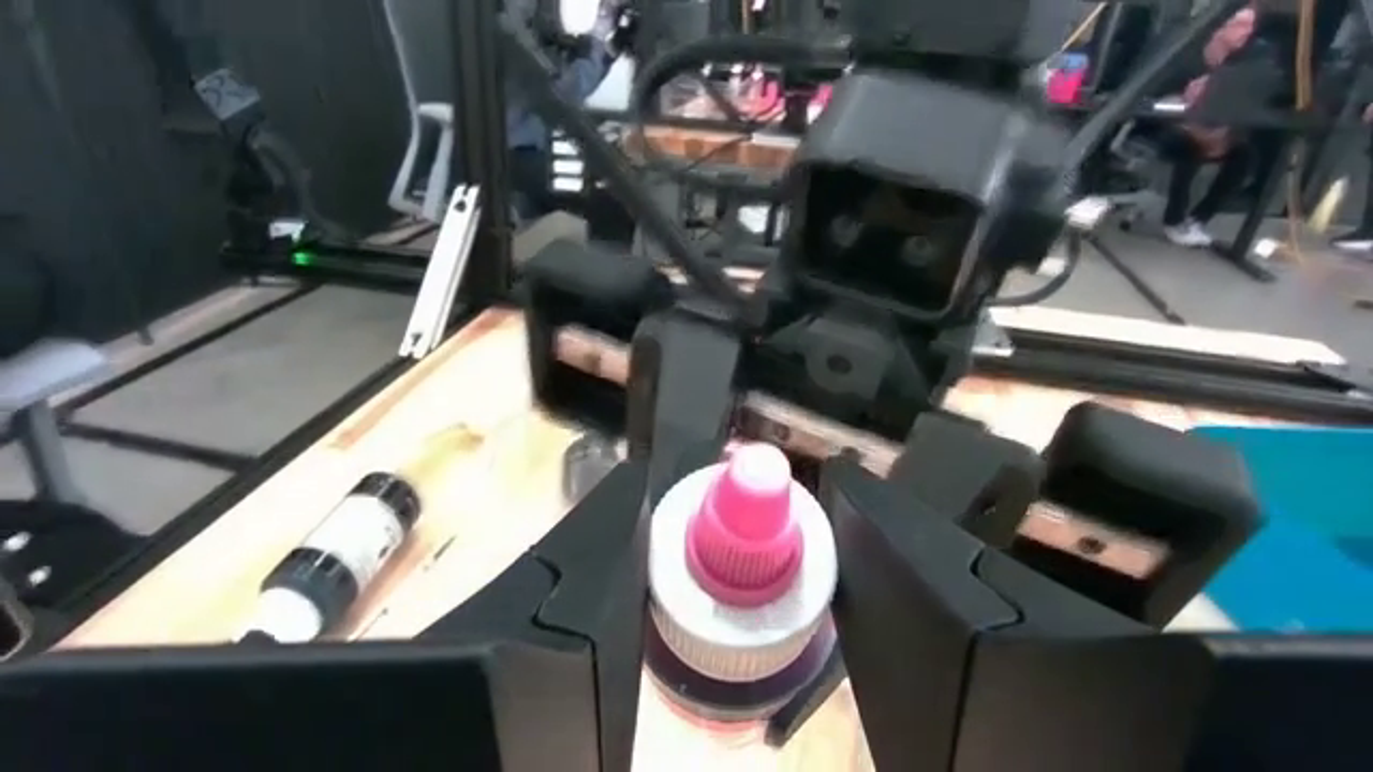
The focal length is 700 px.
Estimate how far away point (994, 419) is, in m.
0.498
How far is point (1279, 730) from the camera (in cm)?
3.5
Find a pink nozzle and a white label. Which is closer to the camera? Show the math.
Pink nozzle: at (741, 532), depth: about 8.0 cm
White label: at (359, 535), depth: about 31.2 cm
Comparison: 8.0 < 31.2
Answer: pink nozzle
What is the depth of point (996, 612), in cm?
6.1
